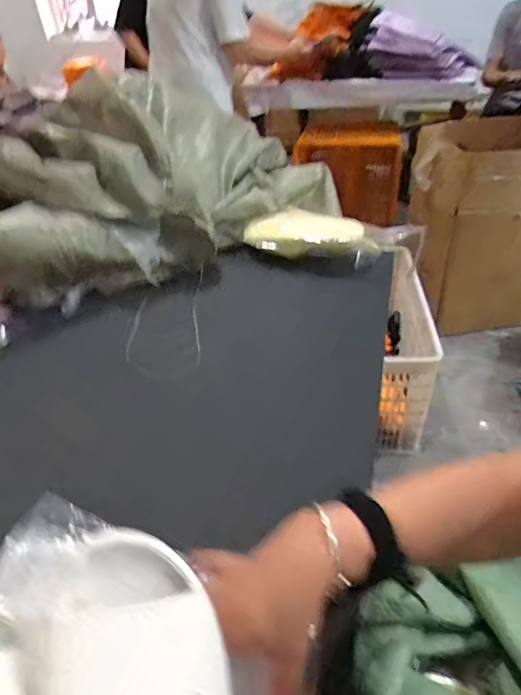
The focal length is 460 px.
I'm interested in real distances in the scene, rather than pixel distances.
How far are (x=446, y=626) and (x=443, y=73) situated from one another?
192.1cm

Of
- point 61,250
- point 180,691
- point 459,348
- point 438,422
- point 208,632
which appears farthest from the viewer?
point 459,348

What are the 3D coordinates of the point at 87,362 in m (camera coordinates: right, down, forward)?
(-0.338, 0.029, 0.900)

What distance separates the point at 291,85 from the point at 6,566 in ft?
6.77

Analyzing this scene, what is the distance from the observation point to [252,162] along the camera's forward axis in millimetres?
1125

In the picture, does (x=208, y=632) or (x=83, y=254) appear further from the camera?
(x=83, y=254)

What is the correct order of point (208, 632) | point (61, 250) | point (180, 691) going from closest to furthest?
point (180, 691), point (208, 632), point (61, 250)

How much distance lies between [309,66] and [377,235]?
1716 millimetres

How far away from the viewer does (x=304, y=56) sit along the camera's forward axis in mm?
2086

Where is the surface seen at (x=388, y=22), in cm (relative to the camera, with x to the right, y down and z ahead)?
(53.5, -135.5, 192.8)

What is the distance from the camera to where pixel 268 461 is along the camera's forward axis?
0.96m

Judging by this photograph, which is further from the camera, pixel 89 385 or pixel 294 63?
pixel 294 63

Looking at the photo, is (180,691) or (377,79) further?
(377,79)

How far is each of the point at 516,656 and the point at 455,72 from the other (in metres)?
1.99

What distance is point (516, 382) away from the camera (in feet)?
5.41

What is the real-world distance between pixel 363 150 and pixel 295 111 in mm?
436

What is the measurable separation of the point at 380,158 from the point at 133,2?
4.316 feet

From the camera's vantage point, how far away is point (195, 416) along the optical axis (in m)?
0.95

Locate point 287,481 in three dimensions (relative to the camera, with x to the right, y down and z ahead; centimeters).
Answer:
(5.6, 28.2, 97.3)

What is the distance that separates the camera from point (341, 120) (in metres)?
2.33

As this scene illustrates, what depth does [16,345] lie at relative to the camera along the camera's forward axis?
0.83m

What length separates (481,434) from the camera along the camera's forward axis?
1.57 metres

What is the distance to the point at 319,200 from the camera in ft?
3.47
